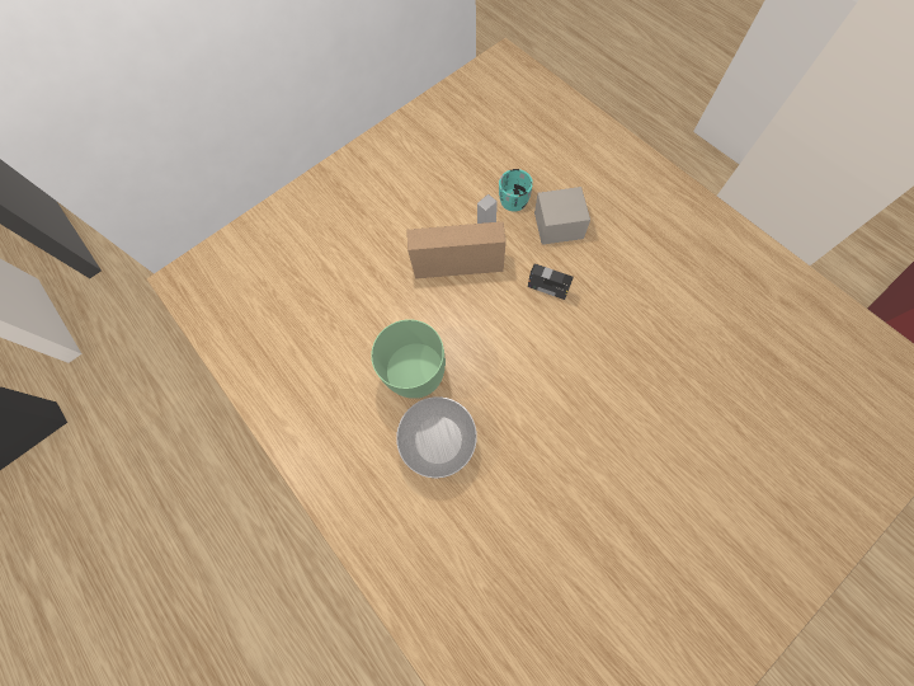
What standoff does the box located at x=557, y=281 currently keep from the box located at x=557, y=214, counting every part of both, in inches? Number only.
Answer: 2.4
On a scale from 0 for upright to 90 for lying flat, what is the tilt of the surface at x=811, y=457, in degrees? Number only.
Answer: 90
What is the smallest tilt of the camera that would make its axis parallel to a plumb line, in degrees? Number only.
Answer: 21
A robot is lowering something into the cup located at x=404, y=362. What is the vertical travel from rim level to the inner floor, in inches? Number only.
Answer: 2.9
